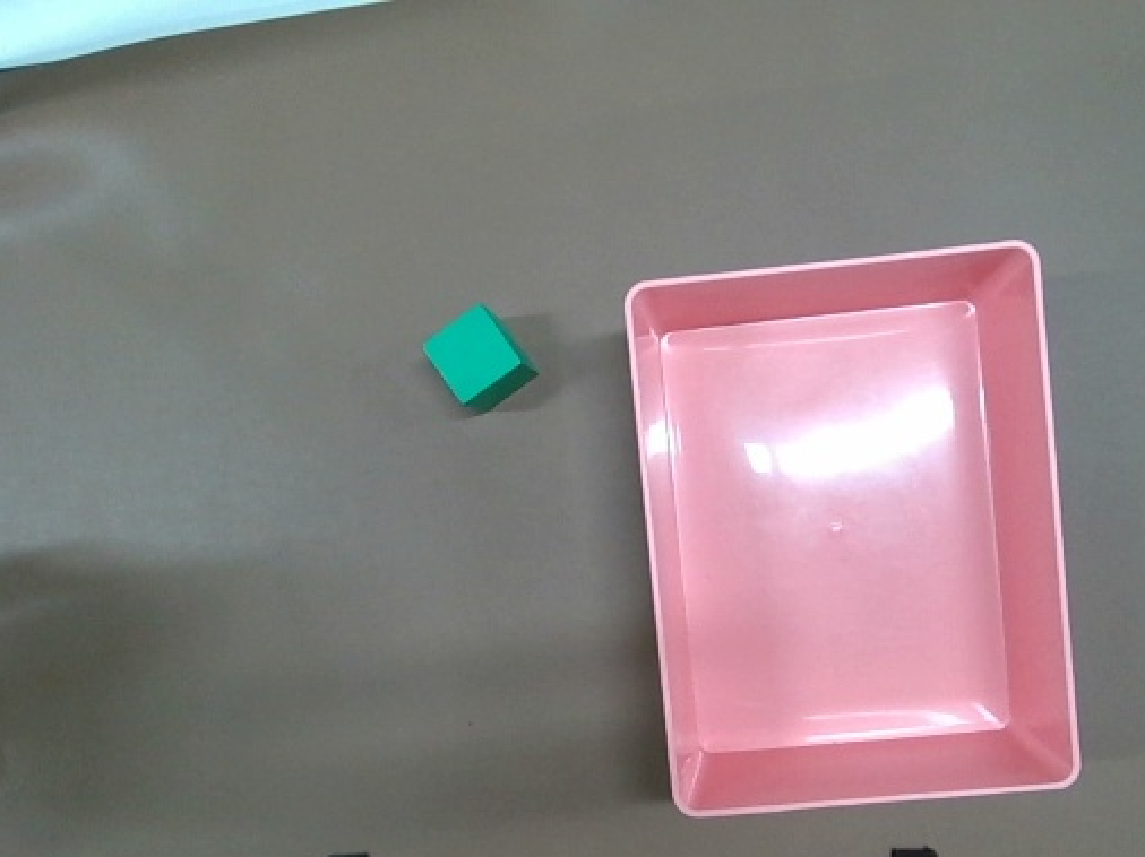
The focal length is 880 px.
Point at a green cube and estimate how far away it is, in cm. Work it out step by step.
Pixel: (478, 360)
Edges: (450, 321), (505, 396)
Size in pixels = √((505 − 450)² + (396 − 321)²) = 93 px
Actual size ≈ 6.0 cm
Distance = focal length × actual size ÷ size in pixels = 880 × 6.0 ÷ 93 = 56.8 cm
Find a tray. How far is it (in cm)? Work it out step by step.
Pixel: (1048, 521)
Edges: (830, 262), (876, 801)
Size in pixels = √((876 − 830)² + (801 − 262)²) = 541 px
Actual size ≈ 32.5 cm
Distance = focal length × actual size ÷ size in pixels = 880 × 32.5 ÷ 541 = 52.9 cm
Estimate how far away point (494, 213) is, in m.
0.613
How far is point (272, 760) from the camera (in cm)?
64.6
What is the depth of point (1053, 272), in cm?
59.1
